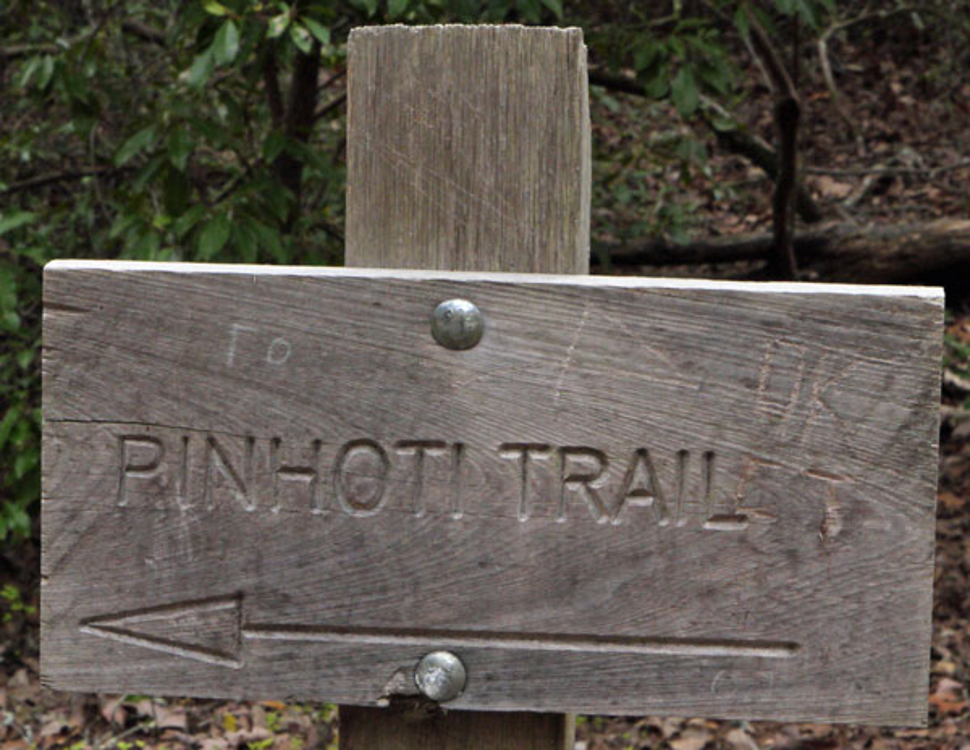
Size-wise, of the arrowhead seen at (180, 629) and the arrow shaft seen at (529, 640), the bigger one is the arrow shaft.
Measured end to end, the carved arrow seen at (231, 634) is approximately 10.6in.
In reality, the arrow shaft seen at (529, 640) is 0.2in wide.
